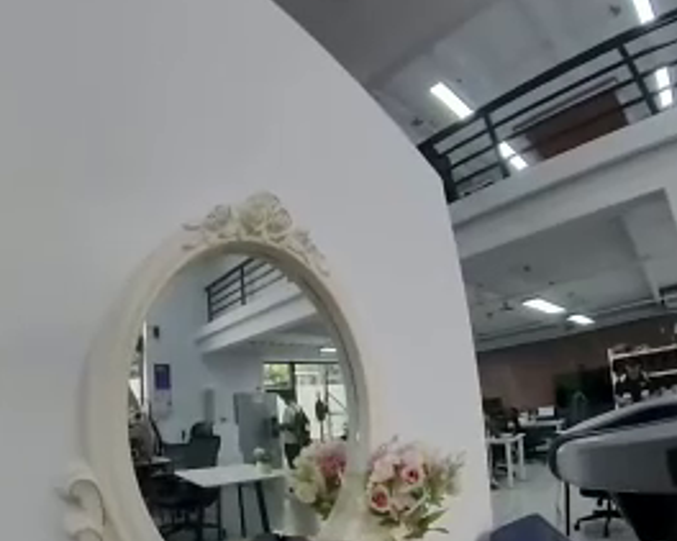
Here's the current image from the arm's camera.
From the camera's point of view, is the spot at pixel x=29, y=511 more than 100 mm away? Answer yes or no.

yes

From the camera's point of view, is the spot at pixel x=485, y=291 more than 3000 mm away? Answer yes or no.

yes

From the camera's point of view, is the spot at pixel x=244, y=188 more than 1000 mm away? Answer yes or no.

no

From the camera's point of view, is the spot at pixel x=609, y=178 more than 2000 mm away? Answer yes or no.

yes

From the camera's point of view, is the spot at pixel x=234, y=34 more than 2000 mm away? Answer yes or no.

no

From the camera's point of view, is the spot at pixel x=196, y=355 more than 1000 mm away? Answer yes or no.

no

